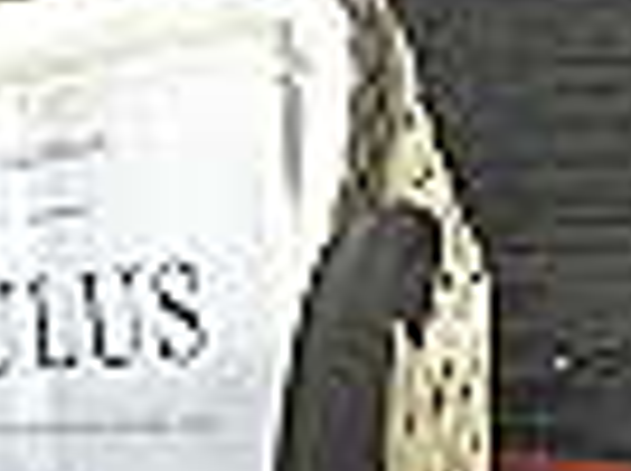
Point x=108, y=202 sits nine inches from the camera.
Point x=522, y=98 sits fifteen inches from the camera.
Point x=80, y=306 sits nine inches from the camera.
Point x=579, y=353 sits twelve inches from the camera.
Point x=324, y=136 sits seven inches from the camera.
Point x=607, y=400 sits twelve inches from the camera.
